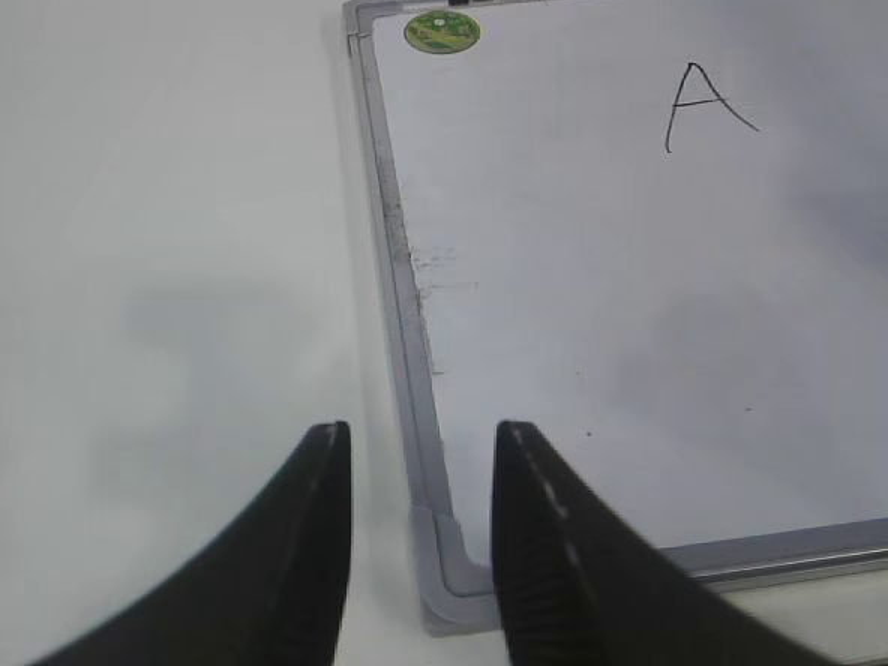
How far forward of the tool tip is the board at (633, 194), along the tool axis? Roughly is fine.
Roughly 33 centimeters.
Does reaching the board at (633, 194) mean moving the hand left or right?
Right.
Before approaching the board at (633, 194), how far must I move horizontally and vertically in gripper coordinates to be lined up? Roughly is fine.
Right: 13 centimeters, down: 3 centimeters.
